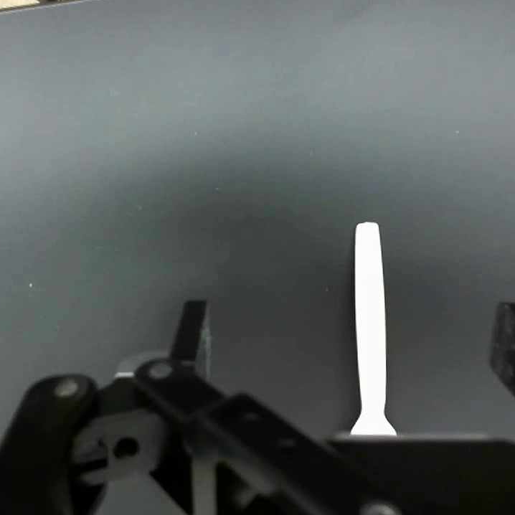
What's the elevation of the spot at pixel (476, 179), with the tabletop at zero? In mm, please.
0 mm
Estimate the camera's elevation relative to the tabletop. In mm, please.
234 mm
